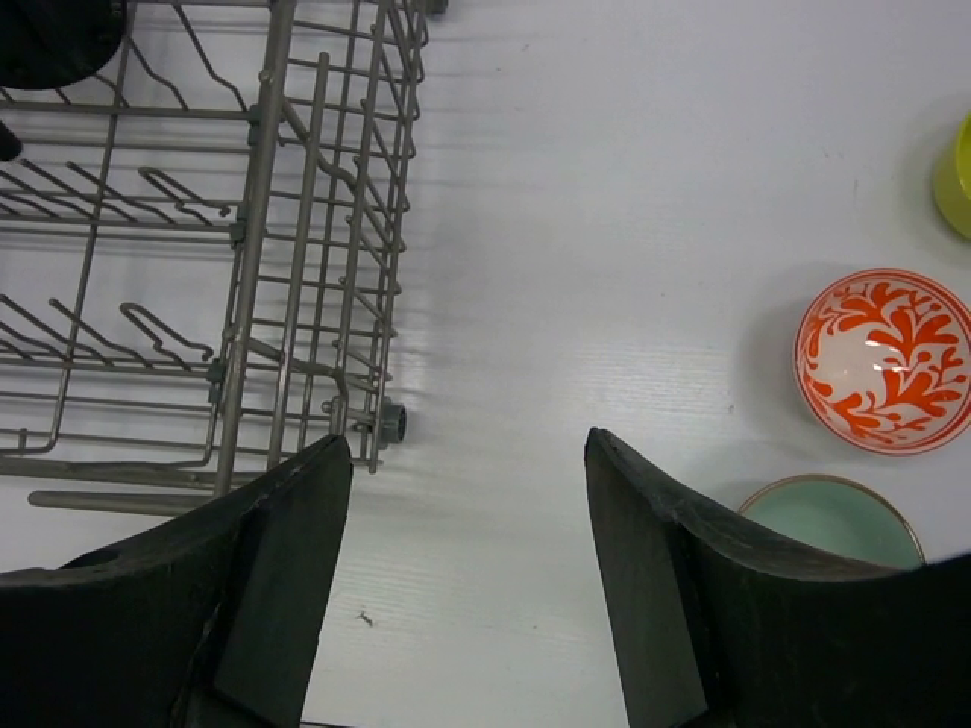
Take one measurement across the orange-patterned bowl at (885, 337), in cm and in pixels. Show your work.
Physical size ≈ 11.4 cm
Opposite edges: (883, 269), (883, 452)
Size in pixels = 452 − 269 = 183 px
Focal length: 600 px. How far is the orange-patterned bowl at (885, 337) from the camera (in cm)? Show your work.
Distance = focal length × physical size / size in pixels = 600 × 11.4 / 183 = 37.4 cm
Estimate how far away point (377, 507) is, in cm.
41.8
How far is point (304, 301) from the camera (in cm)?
42.6
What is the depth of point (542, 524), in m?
0.412
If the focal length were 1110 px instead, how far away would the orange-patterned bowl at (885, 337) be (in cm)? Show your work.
Distance = focal length × physical size / size in pixels = 1110 × 11.4 / 183 = 69.1 cm
